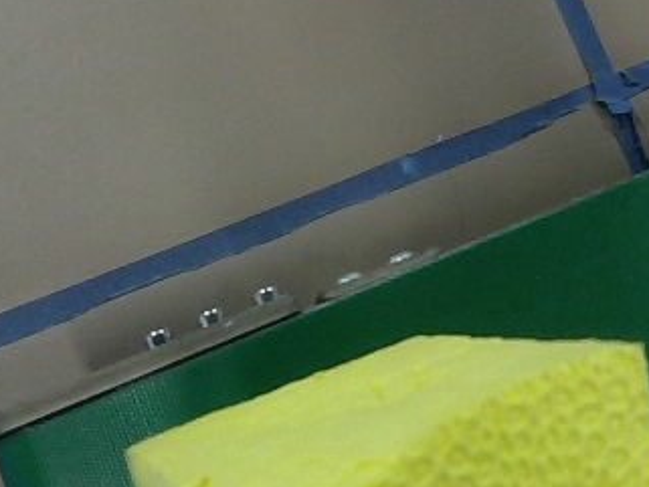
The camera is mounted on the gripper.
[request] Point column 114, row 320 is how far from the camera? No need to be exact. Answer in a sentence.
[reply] The distance between the lens and point column 114, row 320 is 0.30 m.
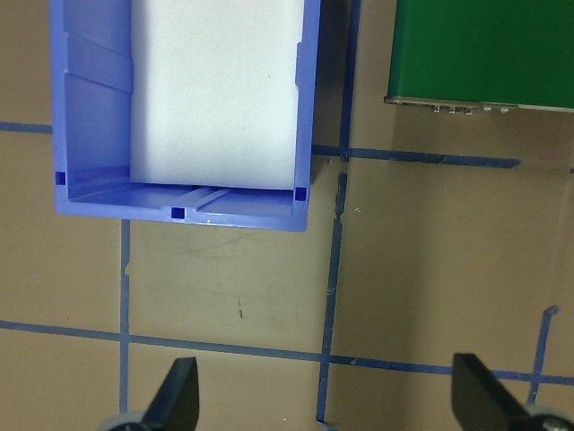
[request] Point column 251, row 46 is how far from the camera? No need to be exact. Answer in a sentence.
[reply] The distance between the lens and point column 251, row 46 is 0.40 m.
